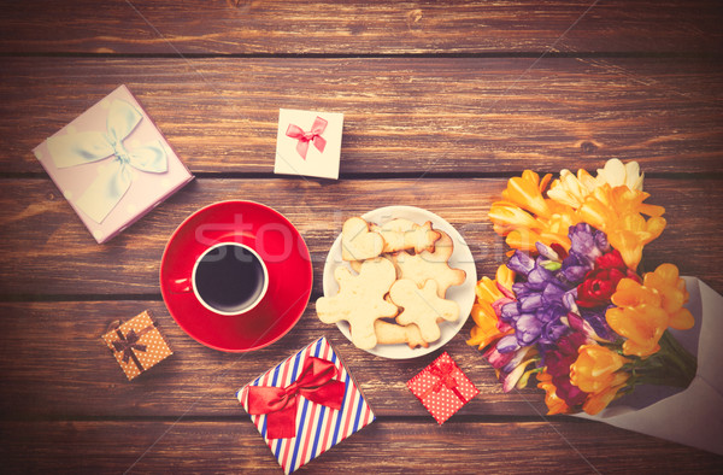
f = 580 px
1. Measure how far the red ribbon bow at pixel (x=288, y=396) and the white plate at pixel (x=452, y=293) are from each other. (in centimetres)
19.2
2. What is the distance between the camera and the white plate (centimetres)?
56.8
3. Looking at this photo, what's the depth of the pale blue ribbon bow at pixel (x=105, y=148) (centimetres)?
59.4
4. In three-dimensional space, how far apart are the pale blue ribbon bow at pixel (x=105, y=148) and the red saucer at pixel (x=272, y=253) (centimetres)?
21.1
